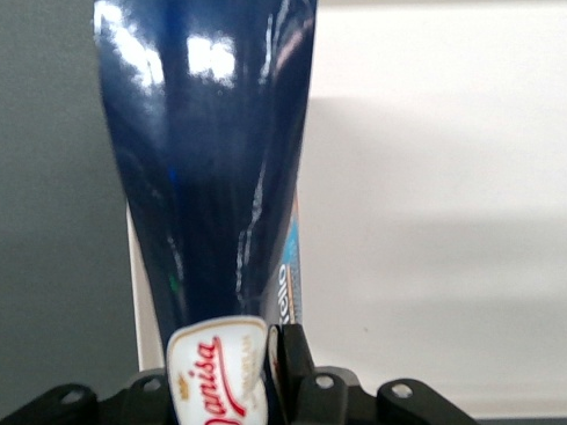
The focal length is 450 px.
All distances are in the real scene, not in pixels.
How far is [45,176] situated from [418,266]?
0.232m

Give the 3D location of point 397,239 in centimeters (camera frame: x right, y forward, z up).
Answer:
(6.8, 27.1, -1.6)

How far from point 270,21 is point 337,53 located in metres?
0.168

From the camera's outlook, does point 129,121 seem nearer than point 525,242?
Yes

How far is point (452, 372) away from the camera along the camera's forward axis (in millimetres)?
284

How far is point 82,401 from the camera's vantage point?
108 mm

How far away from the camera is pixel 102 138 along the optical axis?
0.266 metres

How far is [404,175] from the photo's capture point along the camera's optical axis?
26.5 centimetres

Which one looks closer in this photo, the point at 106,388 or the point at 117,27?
the point at 117,27

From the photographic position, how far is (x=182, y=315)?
0.334 feet

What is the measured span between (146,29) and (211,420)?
0.086 meters

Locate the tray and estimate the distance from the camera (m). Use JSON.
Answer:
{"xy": [462, 202], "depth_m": 0.268}

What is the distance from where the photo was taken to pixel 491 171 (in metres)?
0.265

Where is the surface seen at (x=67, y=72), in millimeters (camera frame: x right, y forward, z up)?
(-127, 260, 83)

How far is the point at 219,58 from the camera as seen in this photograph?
0.096 metres

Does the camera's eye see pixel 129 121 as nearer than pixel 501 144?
Yes

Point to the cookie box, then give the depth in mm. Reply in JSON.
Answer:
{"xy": [205, 144], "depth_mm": 97}

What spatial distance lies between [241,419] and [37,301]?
0.772ft

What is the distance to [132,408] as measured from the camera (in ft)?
0.347
